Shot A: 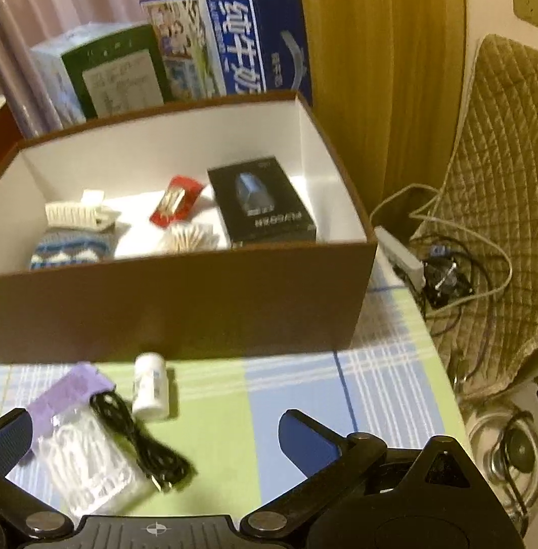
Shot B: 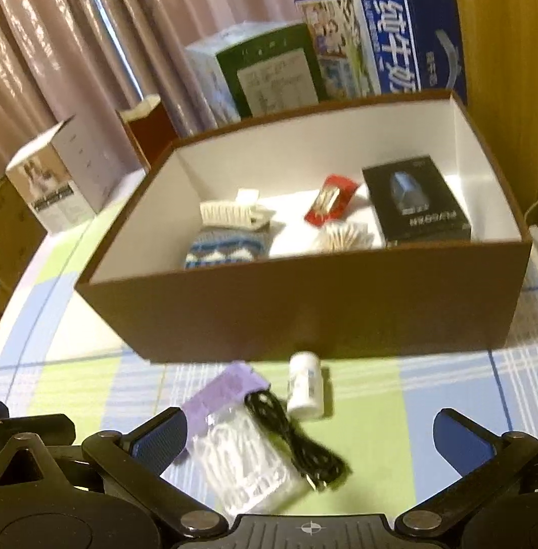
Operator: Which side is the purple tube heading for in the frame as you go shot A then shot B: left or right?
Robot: Right
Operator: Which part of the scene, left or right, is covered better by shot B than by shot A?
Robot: Left
